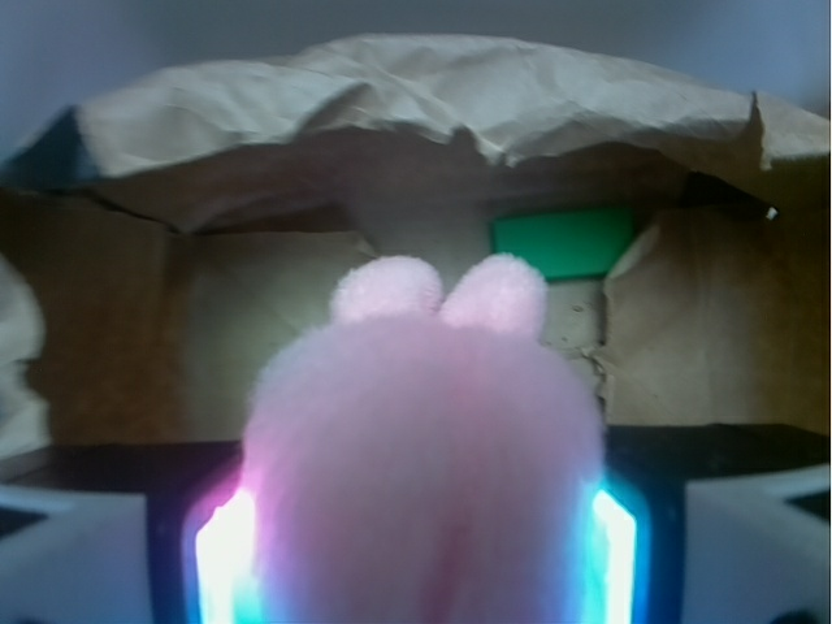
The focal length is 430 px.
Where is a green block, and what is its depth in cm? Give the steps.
Pixel: (576, 243)
Edge pixels: (496, 252), (632, 238)
Apparent size = √((632 − 496)² + (252 − 238)²) = 137 px
True size ≈ 7.0 cm
Distance from the camera = focal length × true size / apparent size = 430 × 7.0 / 137 = 22.0 cm
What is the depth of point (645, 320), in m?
0.206
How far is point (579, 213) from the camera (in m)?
0.218
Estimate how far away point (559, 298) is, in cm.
21.5
